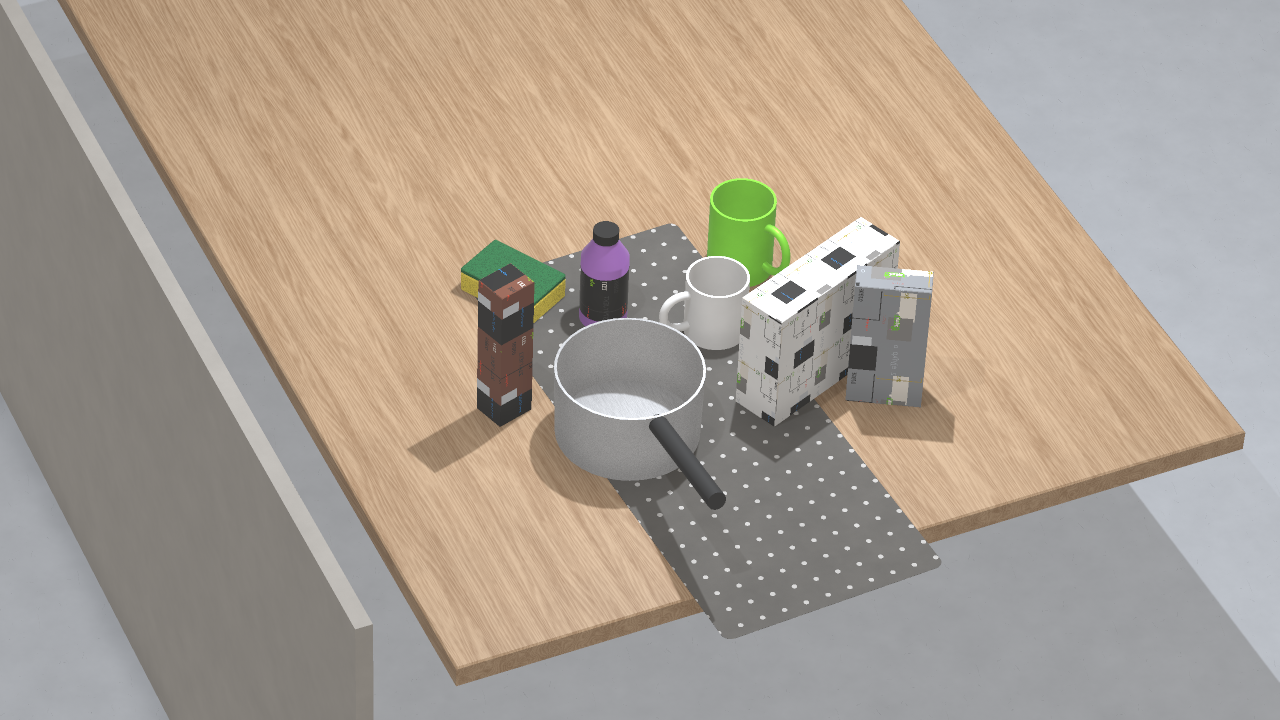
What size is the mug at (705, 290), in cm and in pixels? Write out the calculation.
True size ≈ 10.4 cm
Edges: (695, 344), (712, 256)
Apparent size = sqrt((712 - 695)^2 + (344 - 256)^2) = 90 px
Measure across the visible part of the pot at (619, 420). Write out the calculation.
True size ≈ 16.8 cm
Edges: (555, 430), (702, 408)
Apparent size = sqrt((702 - 555)^2 + (430 - 408)^2) = 149 px
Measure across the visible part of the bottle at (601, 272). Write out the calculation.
True size ≈ 5.5 cm
Edges: (580, 272), (628, 274)
Apparent size = sqrt((628 - 580)^2 + (274 - 272)^2) = 48 px
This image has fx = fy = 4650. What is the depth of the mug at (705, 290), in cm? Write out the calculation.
Depth = focal length * true size / apparent size = 4650 * 10.4 / 90 = 537.3 cm
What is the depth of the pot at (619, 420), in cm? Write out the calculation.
Depth = focal length * true size / apparent size = 4650 * 16.8 / 149 = 524.3 cm
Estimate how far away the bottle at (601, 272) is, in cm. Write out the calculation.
Depth = focal length * true size / apparent size = 4650 * 5.5 / 48 = 532.8 cm
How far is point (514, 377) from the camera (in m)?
5.220
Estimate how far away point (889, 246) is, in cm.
526.4
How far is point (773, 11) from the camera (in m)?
5.839
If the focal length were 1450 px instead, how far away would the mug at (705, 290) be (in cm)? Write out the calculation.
Depth = focal length * true size / apparent size = 1450 * 10.4 / 90 = 167.6 cm
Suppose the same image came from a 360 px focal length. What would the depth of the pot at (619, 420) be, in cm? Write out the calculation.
Depth = focal length * true size / apparent size = 360 * 16.8 / 149 = 40.6 cm
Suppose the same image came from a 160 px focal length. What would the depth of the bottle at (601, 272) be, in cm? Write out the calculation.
Depth = focal length * true size / apparent size = 160 * 5.5 / 48 = 18.3 cm
